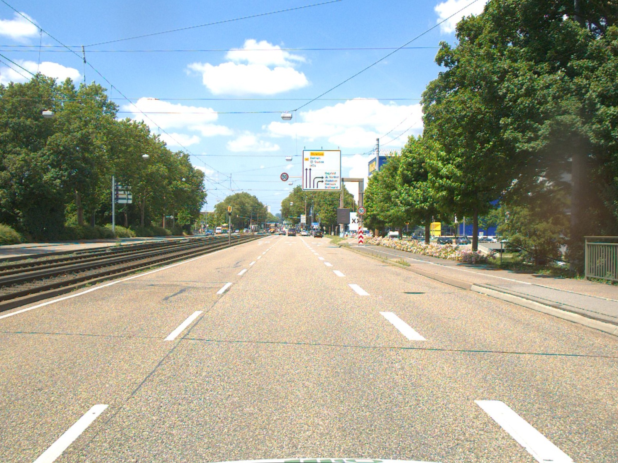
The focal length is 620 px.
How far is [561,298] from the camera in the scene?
37.1 ft

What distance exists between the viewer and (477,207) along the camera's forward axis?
1284 inches

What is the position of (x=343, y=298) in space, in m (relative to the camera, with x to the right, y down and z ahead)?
(0.72, 1.34, 13.03)

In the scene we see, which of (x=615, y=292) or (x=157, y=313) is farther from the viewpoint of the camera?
(x=615, y=292)

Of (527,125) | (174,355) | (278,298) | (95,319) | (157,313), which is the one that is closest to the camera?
(174,355)

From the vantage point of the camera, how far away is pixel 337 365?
21.8 ft

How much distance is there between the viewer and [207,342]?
7.76 metres

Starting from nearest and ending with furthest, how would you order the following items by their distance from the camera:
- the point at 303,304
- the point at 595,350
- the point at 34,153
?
the point at 595,350, the point at 303,304, the point at 34,153

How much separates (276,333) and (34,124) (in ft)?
172

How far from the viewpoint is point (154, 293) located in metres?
13.3

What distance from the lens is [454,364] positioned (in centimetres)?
672

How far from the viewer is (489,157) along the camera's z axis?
2279 centimetres

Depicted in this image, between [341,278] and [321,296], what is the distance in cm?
488

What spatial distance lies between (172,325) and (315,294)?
4948mm

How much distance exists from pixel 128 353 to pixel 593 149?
57.3ft

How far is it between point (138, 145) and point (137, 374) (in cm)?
6991

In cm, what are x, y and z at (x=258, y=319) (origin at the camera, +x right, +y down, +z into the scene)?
(-79, 131, 972)

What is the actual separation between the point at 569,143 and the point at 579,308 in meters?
11.0

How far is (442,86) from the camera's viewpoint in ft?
83.3

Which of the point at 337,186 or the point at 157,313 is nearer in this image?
the point at 157,313

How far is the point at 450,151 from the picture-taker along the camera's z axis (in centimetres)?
2708

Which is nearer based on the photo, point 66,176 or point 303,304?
point 303,304

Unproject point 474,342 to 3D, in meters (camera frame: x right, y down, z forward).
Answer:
(2.13, 1.36, 8.03)
